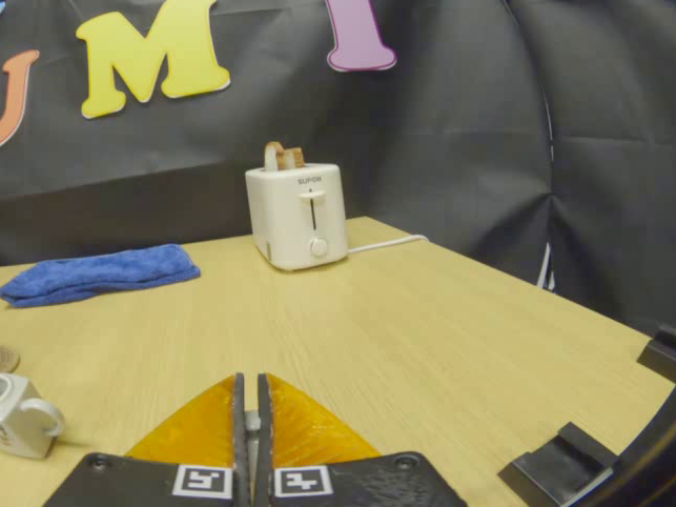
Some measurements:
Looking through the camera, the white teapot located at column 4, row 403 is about 11 centimetres away.
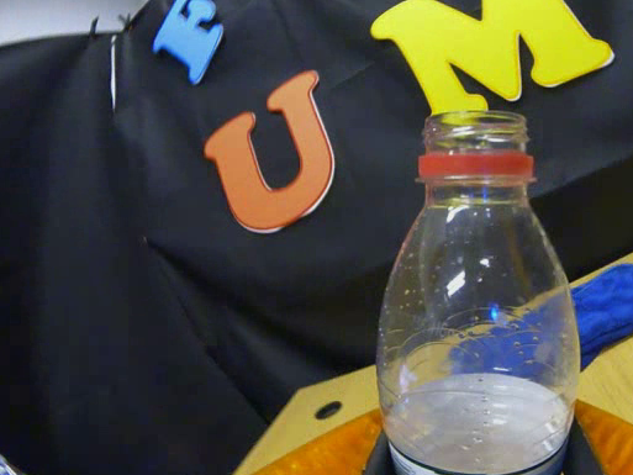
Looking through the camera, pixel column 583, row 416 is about 10 centimetres away.
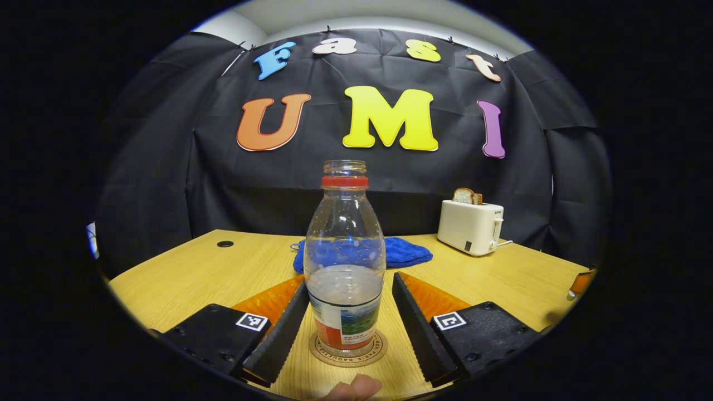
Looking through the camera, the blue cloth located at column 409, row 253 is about 39 centimetres away.
